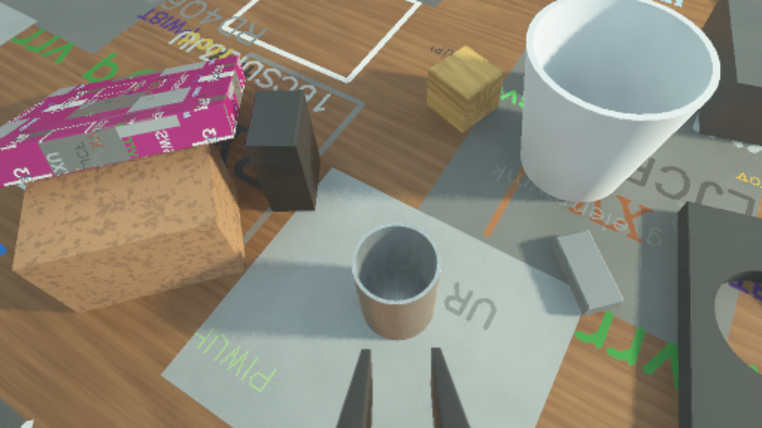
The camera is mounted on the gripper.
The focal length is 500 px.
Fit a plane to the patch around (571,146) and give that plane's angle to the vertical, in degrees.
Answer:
9°.
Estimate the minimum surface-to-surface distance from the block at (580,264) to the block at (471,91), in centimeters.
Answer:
8.1 cm.
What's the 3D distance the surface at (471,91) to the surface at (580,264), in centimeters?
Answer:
10.3 cm.
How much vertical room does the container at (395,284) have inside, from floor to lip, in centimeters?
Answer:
4.1 cm.
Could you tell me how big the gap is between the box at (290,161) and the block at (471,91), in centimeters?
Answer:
7.1 cm.
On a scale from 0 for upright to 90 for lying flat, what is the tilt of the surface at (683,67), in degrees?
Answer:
9°.
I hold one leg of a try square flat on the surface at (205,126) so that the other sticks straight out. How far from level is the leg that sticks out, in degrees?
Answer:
30°.
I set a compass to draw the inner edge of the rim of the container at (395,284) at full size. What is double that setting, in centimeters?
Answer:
3.2 cm.
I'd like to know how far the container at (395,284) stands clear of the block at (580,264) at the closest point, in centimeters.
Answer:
6.3 cm.
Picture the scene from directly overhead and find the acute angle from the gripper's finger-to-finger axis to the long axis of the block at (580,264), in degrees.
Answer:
78°.
